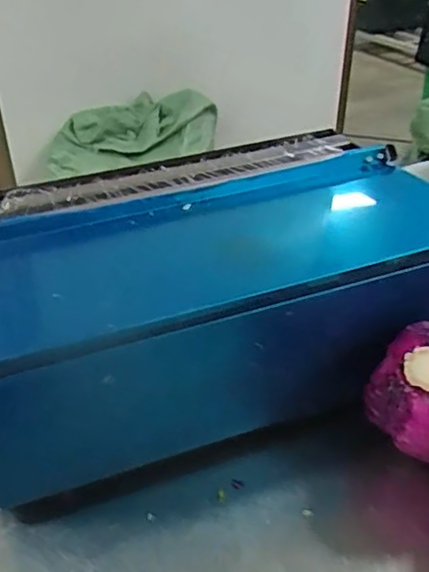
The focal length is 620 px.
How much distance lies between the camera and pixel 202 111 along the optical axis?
2398 mm

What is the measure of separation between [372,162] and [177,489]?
1.416 ft

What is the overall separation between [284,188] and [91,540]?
0.414 metres

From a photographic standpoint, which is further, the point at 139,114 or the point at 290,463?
the point at 139,114

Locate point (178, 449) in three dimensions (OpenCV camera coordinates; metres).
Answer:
(-0.032, 0.148, 0.543)

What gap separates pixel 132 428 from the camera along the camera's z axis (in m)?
0.509

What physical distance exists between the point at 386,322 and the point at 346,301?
0.198ft

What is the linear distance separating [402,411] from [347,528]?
109mm

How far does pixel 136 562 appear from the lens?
47.4 centimetres

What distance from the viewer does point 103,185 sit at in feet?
2.213

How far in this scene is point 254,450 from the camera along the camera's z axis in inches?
23.53

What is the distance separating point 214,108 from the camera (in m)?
2.417

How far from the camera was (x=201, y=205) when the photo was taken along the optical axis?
649mm

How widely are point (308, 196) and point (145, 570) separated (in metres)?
0.426

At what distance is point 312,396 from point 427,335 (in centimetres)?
12.0

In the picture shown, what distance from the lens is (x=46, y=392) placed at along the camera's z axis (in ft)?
1.489

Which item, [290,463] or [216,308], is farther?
[290,463]

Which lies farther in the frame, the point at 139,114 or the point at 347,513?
the point at 139,114

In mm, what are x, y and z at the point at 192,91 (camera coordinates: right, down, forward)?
(-87, -714, 2391)

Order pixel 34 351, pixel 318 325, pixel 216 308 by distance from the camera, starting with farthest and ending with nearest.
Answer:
pixel 318 325, pixel 216 308, pixel 34 351

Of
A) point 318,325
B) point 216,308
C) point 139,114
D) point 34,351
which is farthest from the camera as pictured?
point 139,114

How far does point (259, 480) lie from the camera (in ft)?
1.811

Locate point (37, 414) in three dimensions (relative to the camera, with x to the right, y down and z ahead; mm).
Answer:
(-137, 99, 458)
